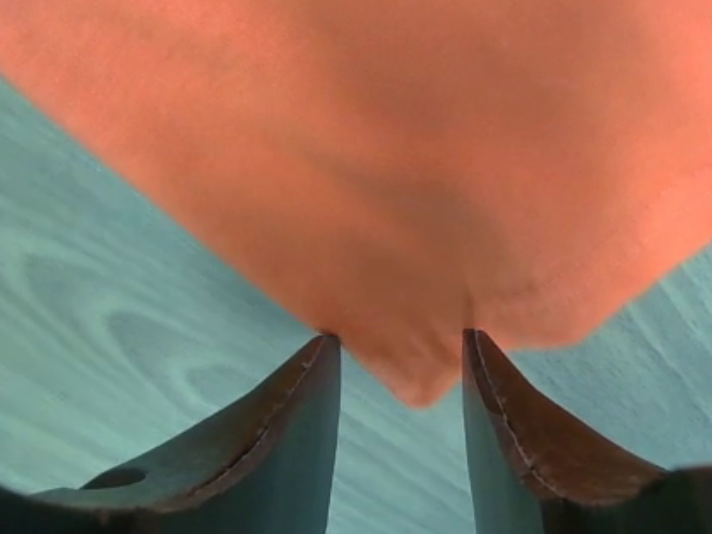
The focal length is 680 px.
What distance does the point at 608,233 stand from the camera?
5.64 inches

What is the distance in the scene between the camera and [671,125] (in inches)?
4.99

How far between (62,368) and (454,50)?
0.11m

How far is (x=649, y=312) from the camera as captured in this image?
0.16m

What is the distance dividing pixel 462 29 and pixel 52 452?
0.478 feet

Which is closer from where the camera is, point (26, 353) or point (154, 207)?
point (154, 207)

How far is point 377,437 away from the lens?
0.608ft

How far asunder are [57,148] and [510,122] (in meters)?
0.08

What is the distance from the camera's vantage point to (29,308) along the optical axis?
0.486 feet

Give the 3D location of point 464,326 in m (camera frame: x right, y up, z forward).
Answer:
(0.026, -0.014, 0.159)

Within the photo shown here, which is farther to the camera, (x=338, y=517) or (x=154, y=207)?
(x=338, y=517)

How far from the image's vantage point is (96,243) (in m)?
0.14

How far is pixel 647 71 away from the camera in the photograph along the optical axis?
4.69 inches

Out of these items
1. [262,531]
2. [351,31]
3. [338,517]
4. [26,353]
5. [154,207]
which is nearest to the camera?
[262,531]

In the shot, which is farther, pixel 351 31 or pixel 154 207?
pixel 154 207

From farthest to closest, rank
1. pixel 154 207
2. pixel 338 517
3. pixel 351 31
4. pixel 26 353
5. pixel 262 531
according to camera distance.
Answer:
pixel 338 517 > pixel 26 353 > pixel 154 207 > pixel 351 31 > pixel 262 531

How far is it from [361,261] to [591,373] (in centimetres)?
7.3

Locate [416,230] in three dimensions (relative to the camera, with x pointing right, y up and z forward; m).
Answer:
(0.013, 0.008, 0.140)

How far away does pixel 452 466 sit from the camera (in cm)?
19.7

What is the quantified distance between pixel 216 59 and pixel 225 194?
2.7 centimetres

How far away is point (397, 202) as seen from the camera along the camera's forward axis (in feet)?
0.45

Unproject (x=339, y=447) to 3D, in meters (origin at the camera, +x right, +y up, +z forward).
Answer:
(-0.004, -0.050, 0.188)

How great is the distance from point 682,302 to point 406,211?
0.245 feet
